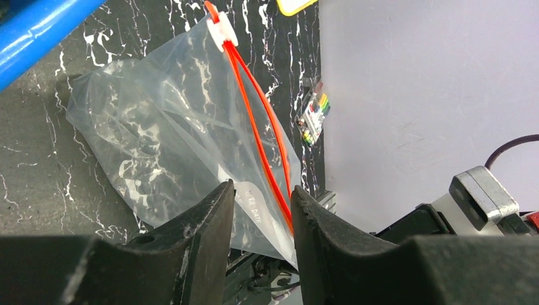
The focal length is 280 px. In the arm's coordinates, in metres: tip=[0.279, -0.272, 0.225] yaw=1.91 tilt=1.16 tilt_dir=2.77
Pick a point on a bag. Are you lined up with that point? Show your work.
Bag: at (159, 127)
Going straight down, the gripper lands at: (84, 161)
Error right in the picture: about 0.086 m
Error up in the picture: about 0.032 m
Picture right, in the arm's axes = (cos(yaw), sin(yaw)) = (cos(1.91), sin(1.91)) = (-0.333, 0.943)
Picture up, in the arm's axes = (-sin(yaw), cos(yaw)) = (-0.943, -0.333)
Move = error right * picture right + error up * picture up = 0.086 * (-0.333, 0.943) + 0.032 * (-0.943, -0.333) = (-0.059, 0.070) m
Goal = tip + move = (0.279, -0.272) + (-0.059, 0.070) = (0.220, -0.202) m
Distance to move = sqrt((-0.059)^2 + 0.070^2) = 0.092 m
Lined up (within 0.02 m)? 0.092 >= 0.02, so no
